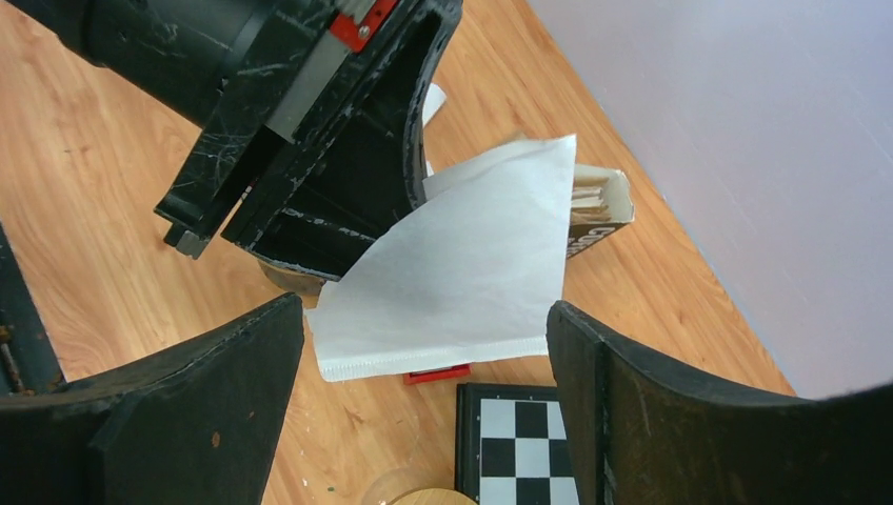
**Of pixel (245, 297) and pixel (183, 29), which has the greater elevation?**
Pixel (183, 29).

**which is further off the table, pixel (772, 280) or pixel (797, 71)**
Pixel (797, 71).

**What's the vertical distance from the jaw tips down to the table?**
344 millimetres.

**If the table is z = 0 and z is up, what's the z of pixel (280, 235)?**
340 millimetres.

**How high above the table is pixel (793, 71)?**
218 millimetres.

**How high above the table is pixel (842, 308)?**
116 millimetres.

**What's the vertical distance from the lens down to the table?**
488 millimetres.

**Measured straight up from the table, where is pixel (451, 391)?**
0 millimetres.

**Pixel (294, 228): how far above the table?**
343 millimetres.

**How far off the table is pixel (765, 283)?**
55 millimetres.

